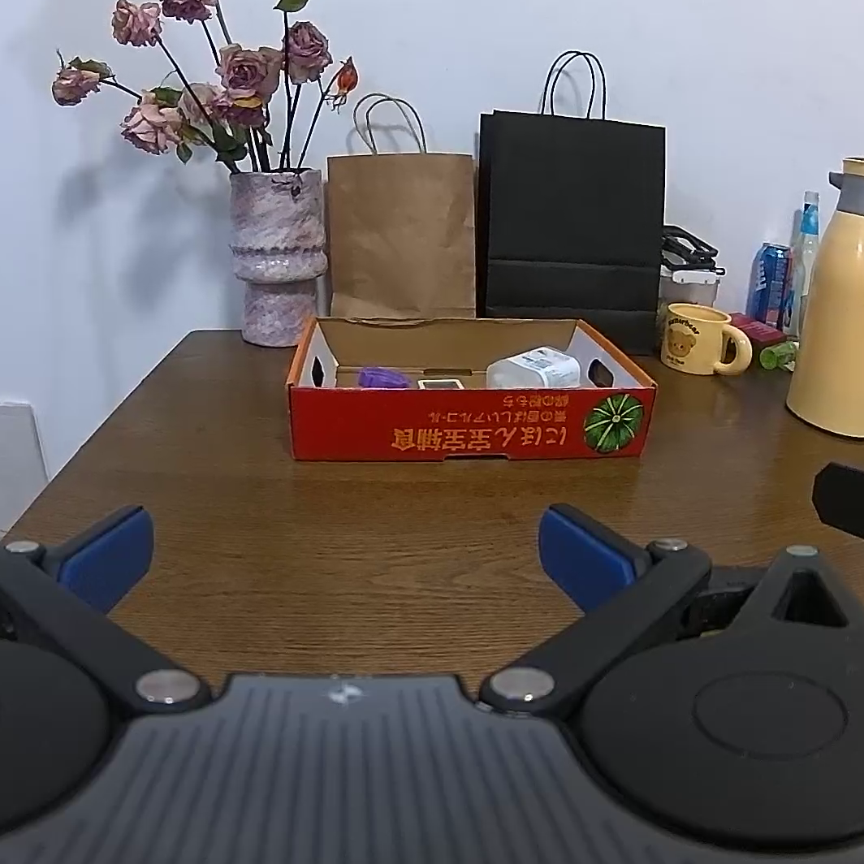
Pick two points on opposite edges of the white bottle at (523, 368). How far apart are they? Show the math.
Actual size ≈ 9.6 cm
Edge pixels: (487, 368), (580, 368)
Size in pixels = 580 - 487 = 93 px
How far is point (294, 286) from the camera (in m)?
0.815
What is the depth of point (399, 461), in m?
0.525
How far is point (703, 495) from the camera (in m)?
0.447
